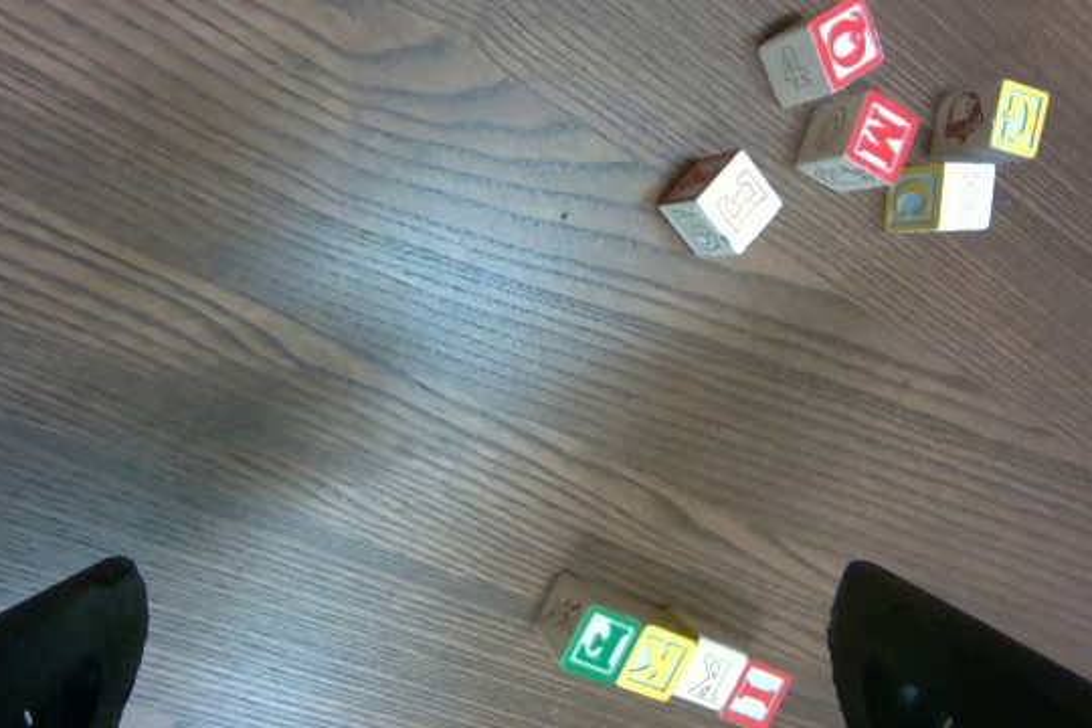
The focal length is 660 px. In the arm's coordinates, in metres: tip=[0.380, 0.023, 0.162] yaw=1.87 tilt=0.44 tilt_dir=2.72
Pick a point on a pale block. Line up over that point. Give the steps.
Pale block: at (991, 118)
Where the gripper would land: (347, 397)
Offset right in the picture ≈ 0.287 m
Offset up in the picture ≈ 0.123 m
Picture right, in the arm's axes = (cos(yaw), sin(yaw)) = (cos(1.87), sin(1.87)) = (-0.295, 0.956)
Picture up, in the arm's axes = (-sin(yaw), cos(yaw)) = (-0.956, -0.295)
Move = offset right × picture right + offset up × picture up = 0.287 × (-0.295, 0.956) + 0.123 × (-0.956, -0.295) = (-0.202, 0.238) m
Target = tip + move = (0.380, 0.023) + (-0.202, 0.238) = (0.178, 0.261) m
Length of the move = √((-0.202)² + 0.238²) = 0.312 m
Already lined up (within 0.02 m)? 0.312 ≥ 0.02, so no
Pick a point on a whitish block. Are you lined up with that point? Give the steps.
Whitish block: at (722, 203)
Where the gripper would land: (347, 397)
Offset right in the picture ≈ 0.143 m
Offset up in the picture ≈ 0.077 m
Picture right, in the arm's axes = (cos(yaw), sin(yaw)) = (cos(1.87), sin(1.87)) = (-0.295, 0.956)
Picture up, in the arm's axes = (-sin(yaw), cos(yaw)) = (-0.956, -0.295)
Move = offset right × picture right + offset up × picture up = 0.143 × (-0.295, 0.956) + 0.077 × (-0.956, -0.295) = (-0.116, 0.114) m
Target = tip + move = (0.380, 0.023) + (-0.116, 0.114) = (0.264, 0.137) m
Length of the move = √((-0.116)² + 0.114²) = 0.163 m
Lined up (within 0.02 m)? 0.163 ≥ 0.02, so no
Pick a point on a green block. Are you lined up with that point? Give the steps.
Green block: at (605, 638)
Where the gripper would land: (347, 397)
Offset right in the picture ≈ 0.101 m
Offset up in the picture ≈ -0.100 m
Picture right, in the arm's axes = (cos(yaw), sin(yaw)) = (cos(1.87), sin(1.87)) = (-0.295, 0.956)
Picture up, in the arm's axes = (-sin(yaw), cos(yaw)) = (-0.956, -0.295)
Move = offset right × picture right + offset up × picture up = 0.101 × (-0.295, 0.956) + (-0.100) × (-0.956, -0.295) = (0.066, 0.126) m
Target = tip + move = (0.380, 0.023) + (0.066, 0.126) = (0.446, 0.149) m
Length of the move = √(0.066² + 0.126²) = 0.142 m
Lined up (within 0.02 m)? 0.142 ≥ 0.02, so no
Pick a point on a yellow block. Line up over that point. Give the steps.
Yellow block: at (654, 668)
Where the gripper would land: (347, 397)
Offset right in the picture ≈ 0.125 m
Offset up in the picture ≈ -0.118 m
Picture right, in the arm's axes = (cos(yaw), sin(yaw)) = (cos(1.87), sin(1.87)) = (-0.295, 0.956)
Picture up, in the arm's axes = (-sin(yaw), cos(yaw)) = (-0.956, -0.295)
Move = offset right × picture right + offset up × picture up = 0.125 × (-0.295, 0.956) + (-0.118) × (-0.956, -0.295) = (0.076, 0.154) m
Target = tip + move = (0.380, 0.023) + (0.076, 0.154) = (0.456, 0.177) m
Length of the move = √(0.076² + 0.154²) = 0.172 m
Already lined up (within 0.02 m)? 0.172 ≥ 0.02, so no
